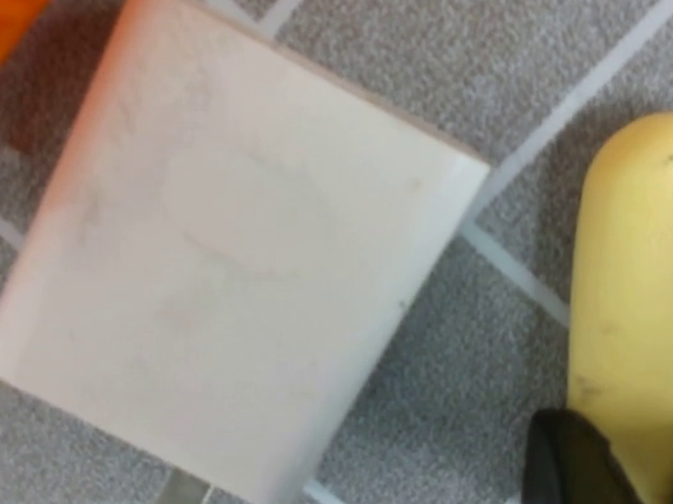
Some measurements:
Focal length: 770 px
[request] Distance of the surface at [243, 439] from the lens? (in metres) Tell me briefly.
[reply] Relative to the camera, the surface at [243, 439] sits at a depth of 0.093 metres.
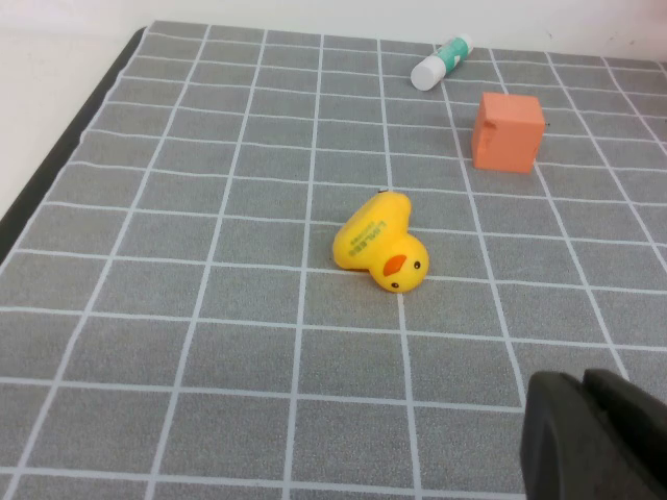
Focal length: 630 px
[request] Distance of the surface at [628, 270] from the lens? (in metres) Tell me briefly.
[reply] Relative to the camera, the surface at [628, 270] sits at a depth of 0.350 metres.
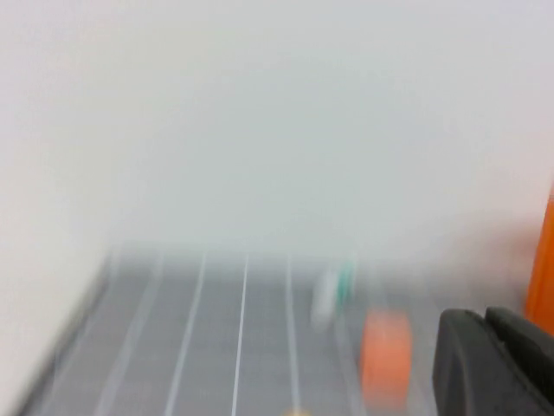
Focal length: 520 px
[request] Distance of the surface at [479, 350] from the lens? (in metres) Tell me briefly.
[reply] Relative to the camera, the surface at [479, 350] sits at a depth of 0.091 metres.
